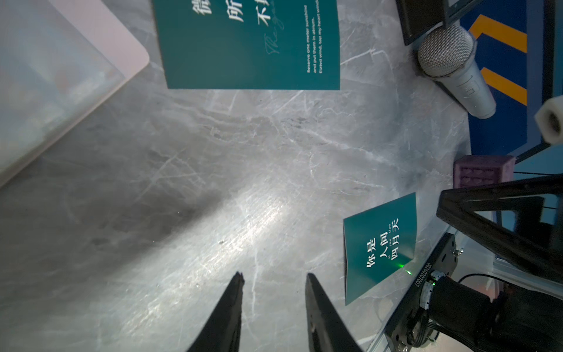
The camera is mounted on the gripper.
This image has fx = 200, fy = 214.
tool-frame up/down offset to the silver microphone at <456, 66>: up: 8.8 cm
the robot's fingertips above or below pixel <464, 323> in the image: above
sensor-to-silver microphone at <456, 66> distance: 21.4 cm
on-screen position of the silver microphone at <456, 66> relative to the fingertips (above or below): above
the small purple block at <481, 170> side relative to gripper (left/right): right
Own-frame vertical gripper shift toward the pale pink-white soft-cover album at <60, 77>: up
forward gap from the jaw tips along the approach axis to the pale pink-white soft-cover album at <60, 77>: 3.6 cm
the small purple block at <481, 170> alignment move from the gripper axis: right: 31.3 cm, down: 4.4 cm
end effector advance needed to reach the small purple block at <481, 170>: 20.5 cm
